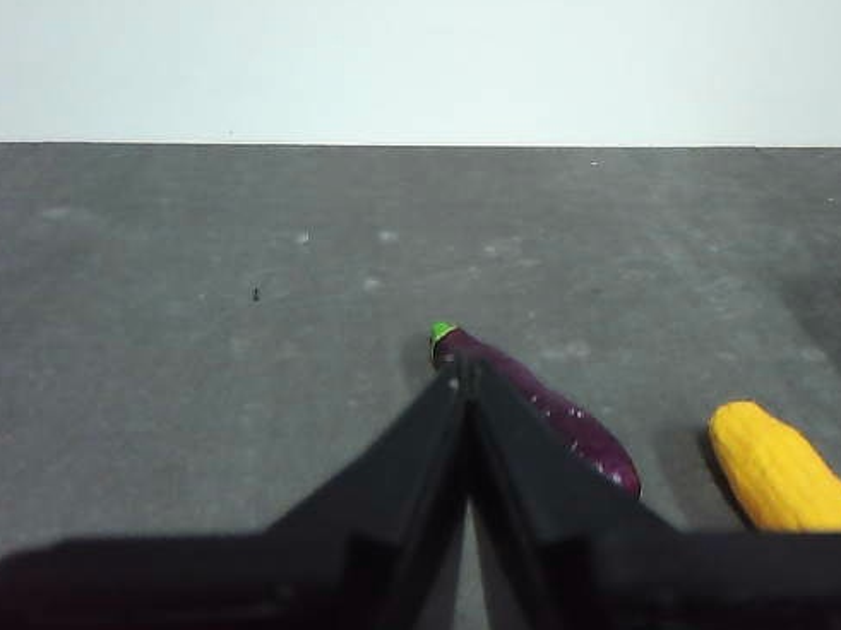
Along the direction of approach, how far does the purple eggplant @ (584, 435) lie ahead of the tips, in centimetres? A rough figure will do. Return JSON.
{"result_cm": 19}
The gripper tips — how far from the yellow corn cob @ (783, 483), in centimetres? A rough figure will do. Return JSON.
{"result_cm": 27}
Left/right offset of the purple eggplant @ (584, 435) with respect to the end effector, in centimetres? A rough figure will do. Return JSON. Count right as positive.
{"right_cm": 5}
